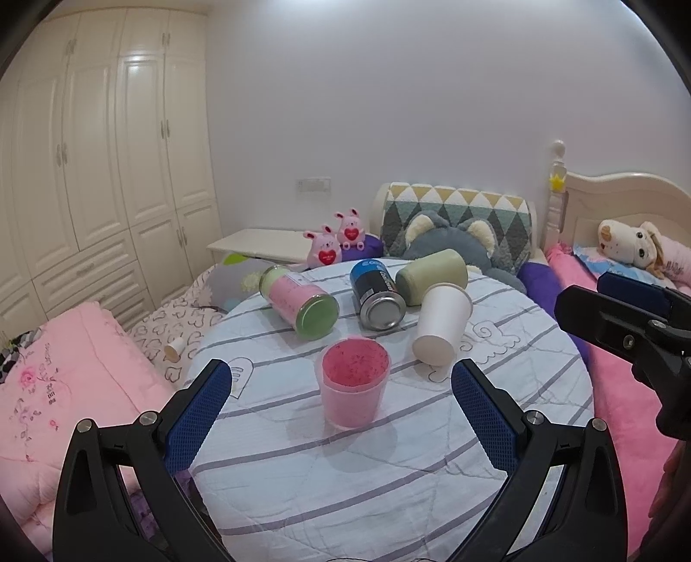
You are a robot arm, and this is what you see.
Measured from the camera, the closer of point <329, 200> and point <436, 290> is point <436, 290>.
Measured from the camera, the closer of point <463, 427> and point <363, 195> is point <463, 427>.
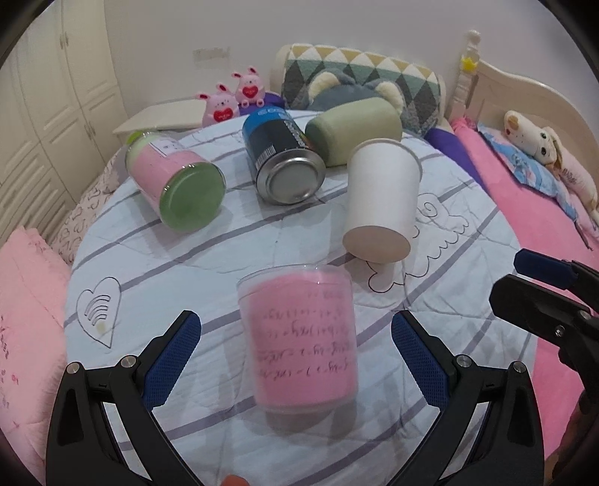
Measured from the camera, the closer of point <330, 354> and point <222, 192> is point <330, 354>.
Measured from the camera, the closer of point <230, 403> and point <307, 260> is point <230, 403>.
